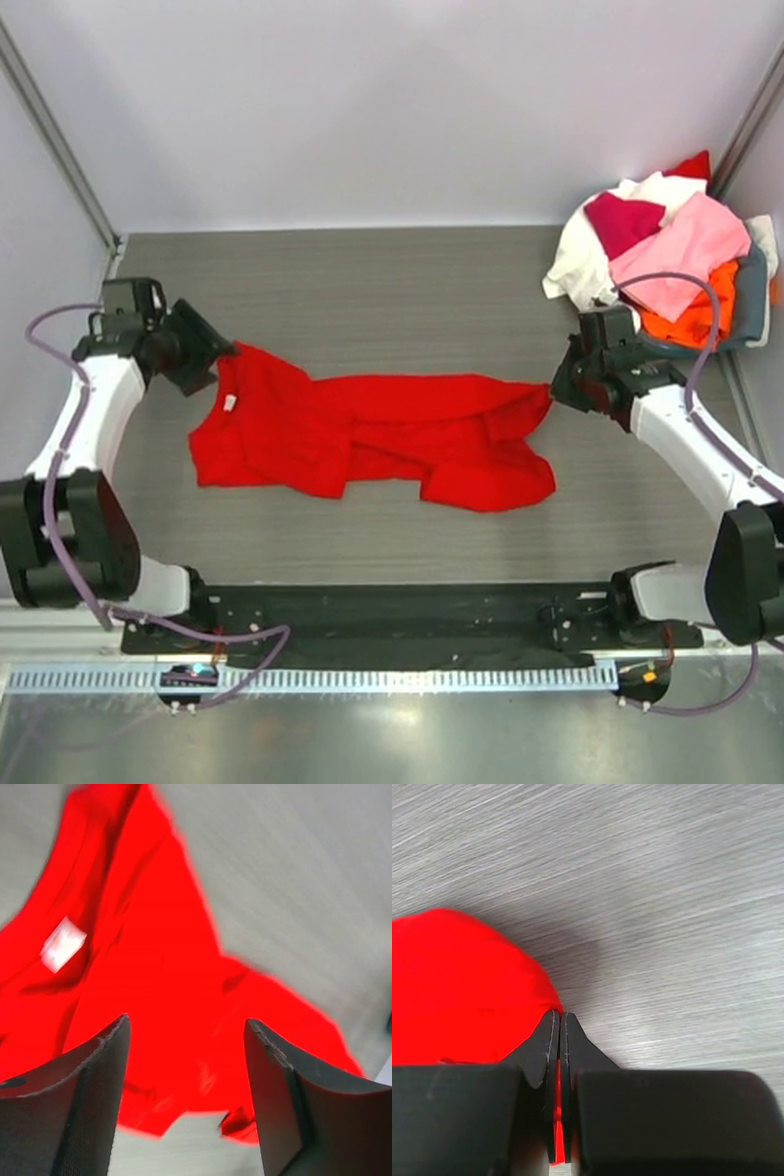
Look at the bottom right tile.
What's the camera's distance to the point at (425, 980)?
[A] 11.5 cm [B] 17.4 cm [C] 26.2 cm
C
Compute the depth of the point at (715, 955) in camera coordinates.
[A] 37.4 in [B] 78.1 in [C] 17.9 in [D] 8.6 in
D
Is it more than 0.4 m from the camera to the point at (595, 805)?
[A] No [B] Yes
A
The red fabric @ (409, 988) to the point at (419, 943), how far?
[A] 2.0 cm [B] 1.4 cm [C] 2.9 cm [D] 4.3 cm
D
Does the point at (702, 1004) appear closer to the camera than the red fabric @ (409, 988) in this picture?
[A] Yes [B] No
A
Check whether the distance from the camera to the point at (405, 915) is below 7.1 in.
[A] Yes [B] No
B
